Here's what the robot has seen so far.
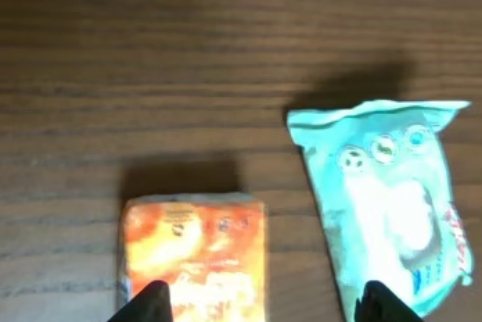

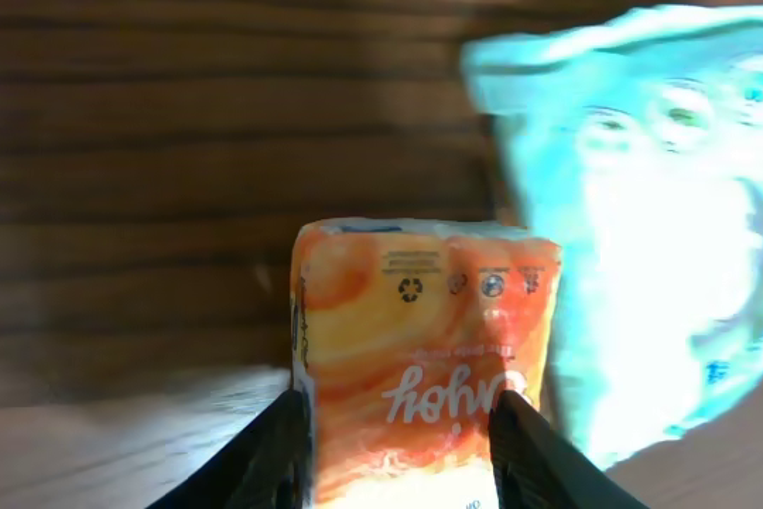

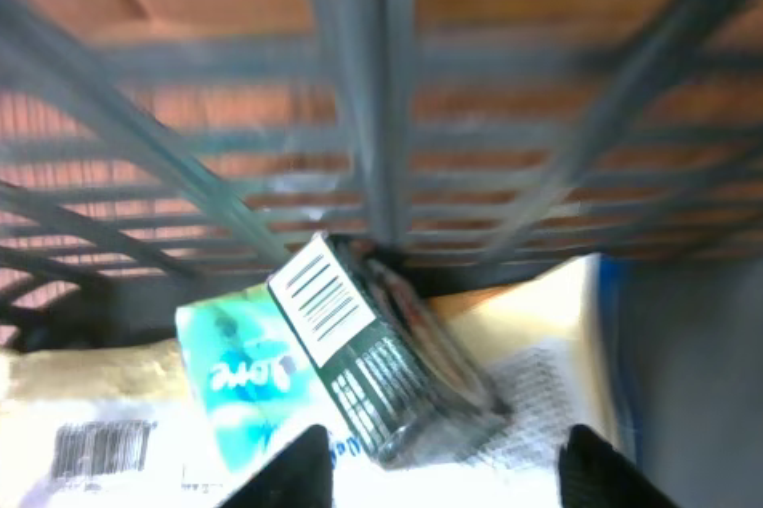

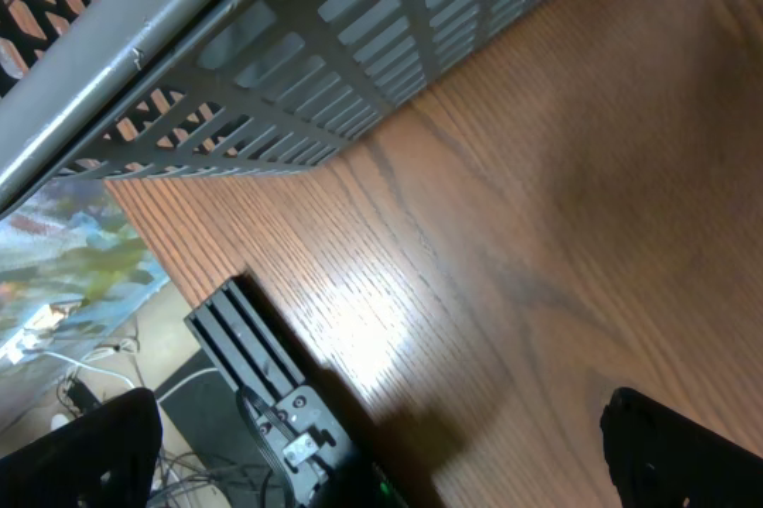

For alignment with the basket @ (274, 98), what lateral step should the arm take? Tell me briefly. For the basket @ (274, 98): 0.038 m left.
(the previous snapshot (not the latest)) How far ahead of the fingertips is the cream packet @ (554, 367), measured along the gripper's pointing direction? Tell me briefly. About 0.063 m.
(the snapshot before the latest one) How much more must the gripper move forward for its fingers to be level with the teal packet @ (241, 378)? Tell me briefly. About 0.051 m along the axis.
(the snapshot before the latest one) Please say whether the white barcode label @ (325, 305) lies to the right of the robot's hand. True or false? false
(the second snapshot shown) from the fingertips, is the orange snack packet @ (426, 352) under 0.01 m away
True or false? false
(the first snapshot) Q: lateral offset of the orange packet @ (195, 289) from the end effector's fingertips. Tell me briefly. About 0.023 m left, I think.
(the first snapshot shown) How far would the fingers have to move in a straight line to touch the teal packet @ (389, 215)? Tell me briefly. About 0.118 m.
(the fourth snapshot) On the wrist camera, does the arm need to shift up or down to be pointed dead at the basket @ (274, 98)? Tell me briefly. It has to go up to point at the basket @ (274, 98).
